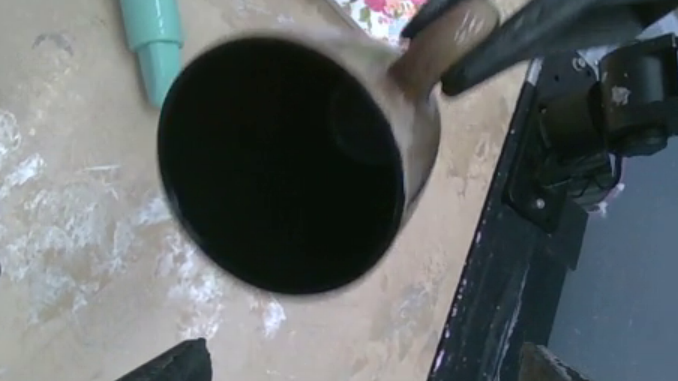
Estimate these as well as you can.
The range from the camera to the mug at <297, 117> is 195 mm.
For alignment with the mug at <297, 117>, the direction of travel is left.
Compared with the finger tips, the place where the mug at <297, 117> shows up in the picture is higher.
